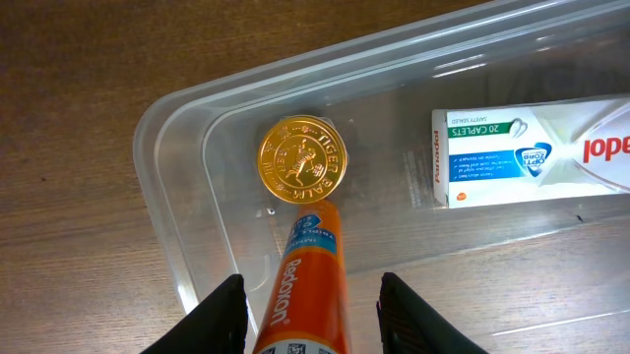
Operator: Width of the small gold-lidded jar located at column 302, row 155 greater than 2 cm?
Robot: yes
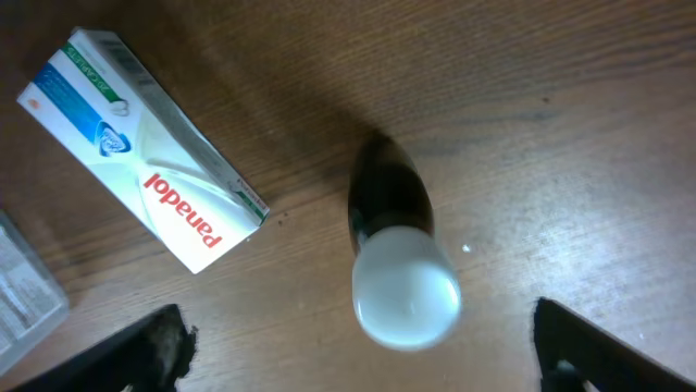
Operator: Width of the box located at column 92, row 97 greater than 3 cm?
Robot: yes
